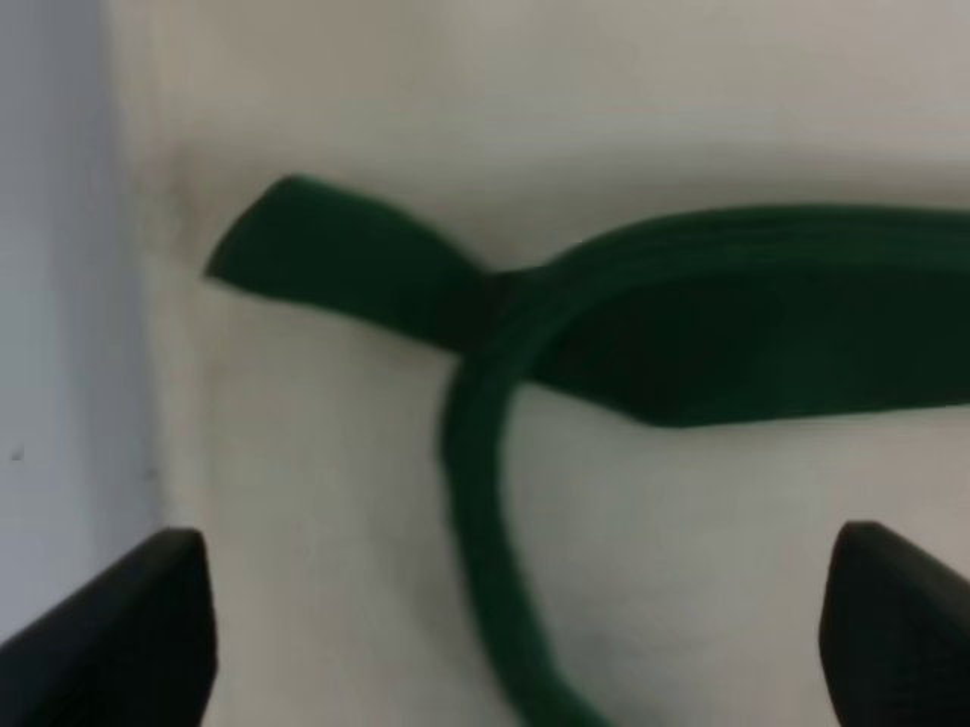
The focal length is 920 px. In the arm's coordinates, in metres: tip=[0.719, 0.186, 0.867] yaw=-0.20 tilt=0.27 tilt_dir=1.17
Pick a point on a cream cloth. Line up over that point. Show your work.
Cream cloth: at (335, 502)
Going straight down, the gripper lands at: (476, 415)
Offset right in the picture ~ -0.040 m
Offset up in the picture ~ -0.025 m
Picture right, in the arm's axes = (cos(yaw), sin(yaw)) = (cos(-0.20), sin(-0.20)) = (0.980, -0.199)
Picture up, in the arm's axes = (-sin(yaw), cos(yaw)) = (0.199, 0.980)
Move = offset right * picture right + offset up * picture up = -0.040 * (0.980, -0.199) + (-0.025) * (0.199, 0.980) = (-0.044, -0.017) m
New position = tip + move = (0.719, 0.186) + (-0.044, -0.017) = (0.675, 0.169) m
Length of the move = sqrt((-0.044)**2 + (-0.017)**2) = 0.047 m
Lined up before moving (within 0.02 m)? 0.047 >= 0.02, so no
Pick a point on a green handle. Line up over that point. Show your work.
Green handle: at (728, 311)
Going straight down, the gripper lands at: (476, 415)
Offset right in the picture ~ 0.065 m
Offset up in the picture ~ 0.028 m
Picture right, in the arm's axes = (cos(yaw), sin(yaw)) = (cos(-0.20), sin(-0.20)) = (0.980, -0.199)
Picture up, in the arm's axes = (-sin(yaw), cos(yaw)) = (0.199, 0.980)
Move = offset right * picture right + offset up * picture up = 0.065 * (0.980, -0.199) + 0.028 * (0.199, 0.980) = (0.069, 0.015) m
New position = tip + move = (0.719, 0.186) + (0.069, 0.015) = (0.788, 0.201) m
Length of the move = sqrt(0.069**2 + 0.015**2) = 0.071 m
Lined up before moving (within 0.02 m)? 0.071 >= 0.02, so no
